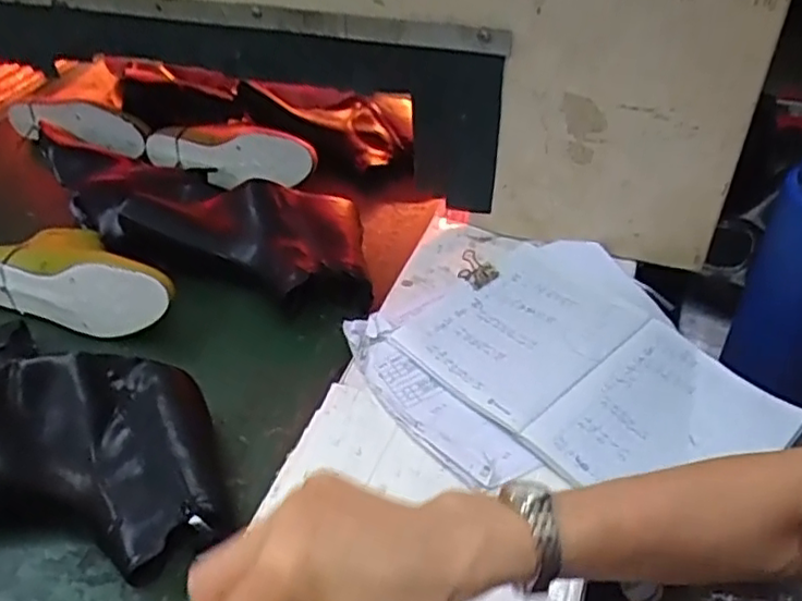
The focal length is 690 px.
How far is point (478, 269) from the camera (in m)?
0.683
